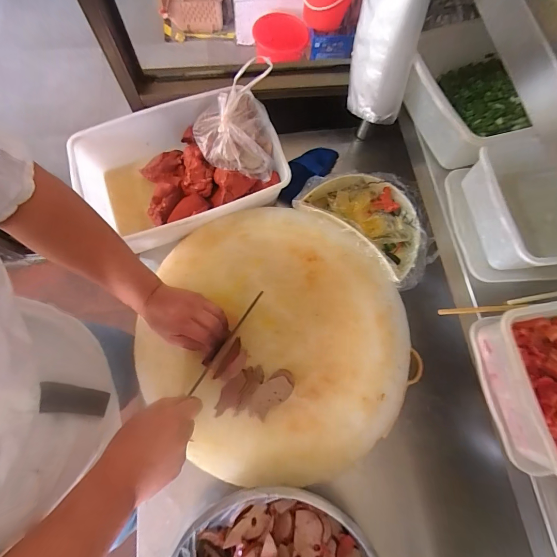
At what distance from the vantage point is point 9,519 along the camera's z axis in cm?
31.8

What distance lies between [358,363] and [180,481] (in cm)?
38.2

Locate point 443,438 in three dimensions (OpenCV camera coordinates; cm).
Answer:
(29.7, 28.5, 63.4)

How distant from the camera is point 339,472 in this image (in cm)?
54.4

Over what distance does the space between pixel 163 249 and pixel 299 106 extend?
45.4cm

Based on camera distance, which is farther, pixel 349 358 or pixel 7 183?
pixel 349 358

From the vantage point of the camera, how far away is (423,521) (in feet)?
1.974

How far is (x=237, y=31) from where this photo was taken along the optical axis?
75.16 inches

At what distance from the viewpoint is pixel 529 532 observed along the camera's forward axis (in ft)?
1.872

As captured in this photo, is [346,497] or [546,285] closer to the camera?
[546,285]

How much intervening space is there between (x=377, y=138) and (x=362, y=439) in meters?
0.651

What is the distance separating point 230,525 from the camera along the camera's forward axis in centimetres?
50.7

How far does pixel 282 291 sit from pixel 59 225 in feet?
1.195

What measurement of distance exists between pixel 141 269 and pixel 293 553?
46.0cm

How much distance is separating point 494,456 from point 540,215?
0.417 meters

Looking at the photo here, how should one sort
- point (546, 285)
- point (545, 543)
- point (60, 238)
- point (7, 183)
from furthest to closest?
point (545, 543) → point (546, 285) → point (60, 238) → point (7, 183)

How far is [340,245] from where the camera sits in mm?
639

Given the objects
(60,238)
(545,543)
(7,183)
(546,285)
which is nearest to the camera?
(7,183)

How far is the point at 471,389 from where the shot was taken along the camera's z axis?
2.083ft

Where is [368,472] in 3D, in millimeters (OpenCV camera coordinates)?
(160, 344, 628)

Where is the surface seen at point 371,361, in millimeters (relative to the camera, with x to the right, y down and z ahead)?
(156, 137, 576)

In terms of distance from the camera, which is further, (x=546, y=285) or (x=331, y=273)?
(x=331, y=273)

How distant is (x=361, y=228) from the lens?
67.1 cm
